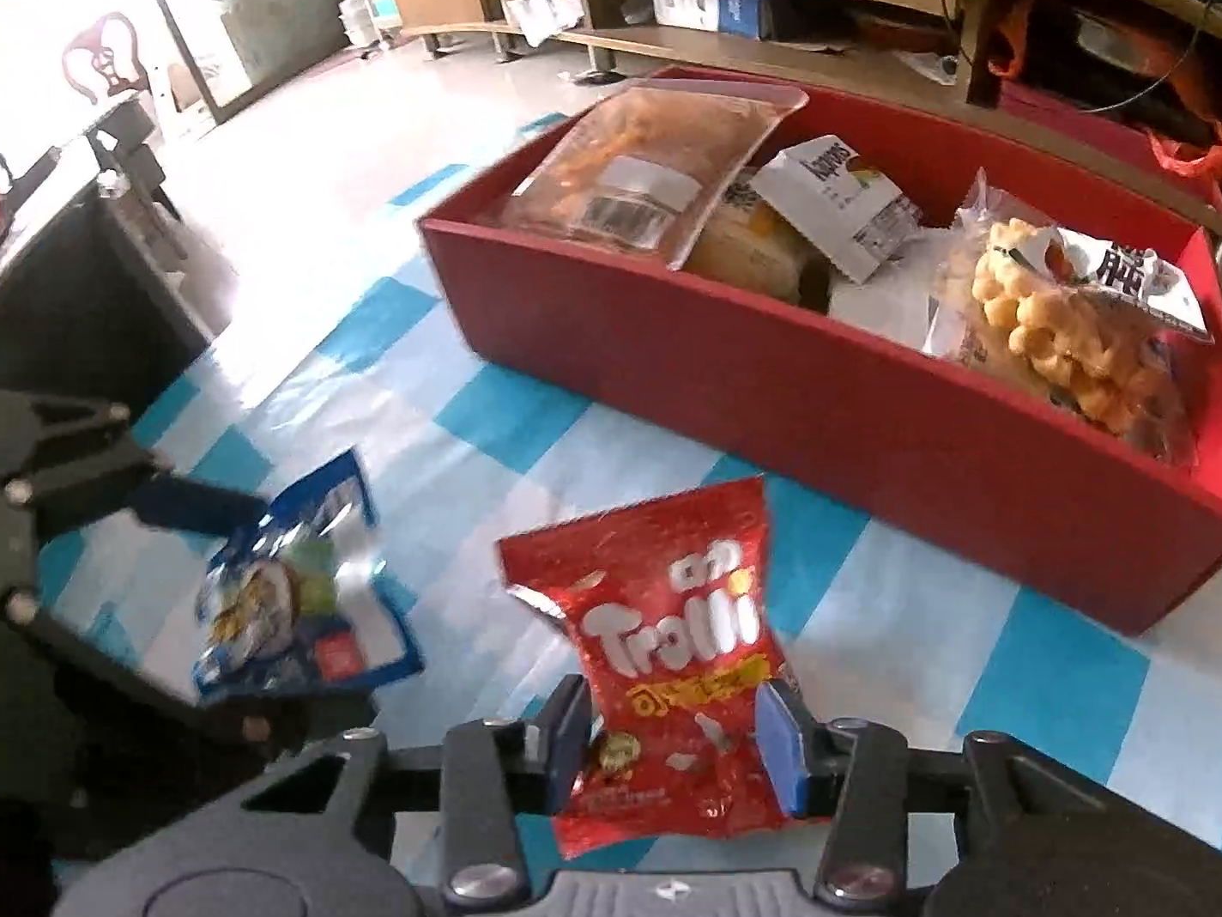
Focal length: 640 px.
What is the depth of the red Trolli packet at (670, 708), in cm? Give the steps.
Real size ~ 7.3 cm
Edges: (628, 506), (698, 836)
Apparent size = sqrt((698 - 628)**2 + (836 - 506)**2) = 337 px
Depth = focal length * real size / apparent size = 640 * 7.3 / 337 = 13.9 cm
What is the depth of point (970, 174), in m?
0.24
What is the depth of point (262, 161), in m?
1.22
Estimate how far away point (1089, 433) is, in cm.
13.0
